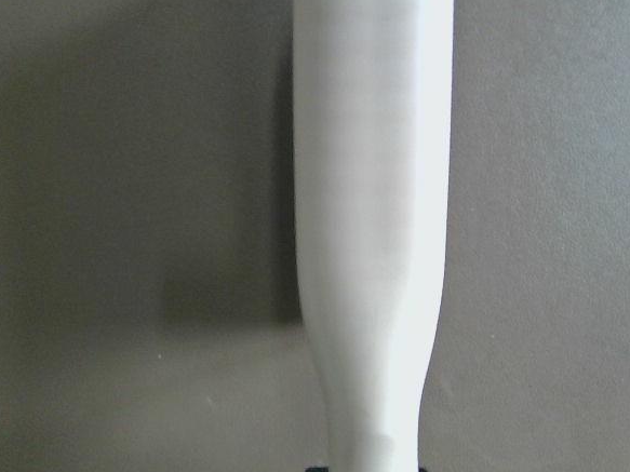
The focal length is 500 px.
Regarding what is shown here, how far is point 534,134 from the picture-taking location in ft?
0.597

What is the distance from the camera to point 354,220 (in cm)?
10.4

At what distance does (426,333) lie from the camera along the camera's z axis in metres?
0.107

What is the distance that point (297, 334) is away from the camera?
0.627ft

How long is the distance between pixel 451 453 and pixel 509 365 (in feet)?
0.134

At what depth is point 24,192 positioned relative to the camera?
18.8 cm

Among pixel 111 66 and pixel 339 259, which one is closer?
pixel 339 259

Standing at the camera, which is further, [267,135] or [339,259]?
[267,135]

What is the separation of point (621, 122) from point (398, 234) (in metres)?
0.129

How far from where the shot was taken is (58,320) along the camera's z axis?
0.631 feet

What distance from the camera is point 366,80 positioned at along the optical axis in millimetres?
105

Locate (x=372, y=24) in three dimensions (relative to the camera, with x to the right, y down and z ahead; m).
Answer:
(0.012, -0.045, 0.106)

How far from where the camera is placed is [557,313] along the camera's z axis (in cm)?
18.8

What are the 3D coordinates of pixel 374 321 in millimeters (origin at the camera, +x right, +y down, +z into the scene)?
(12, 18, 103)

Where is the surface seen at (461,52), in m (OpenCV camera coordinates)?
(0.053, -0.067, 0.180)

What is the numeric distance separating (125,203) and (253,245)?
0.164 ft

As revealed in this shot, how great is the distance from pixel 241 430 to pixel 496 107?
0.155 meters

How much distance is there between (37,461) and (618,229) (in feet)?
0.787

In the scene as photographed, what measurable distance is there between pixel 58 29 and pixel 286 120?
0.089m

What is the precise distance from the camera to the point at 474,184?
184 millimetres
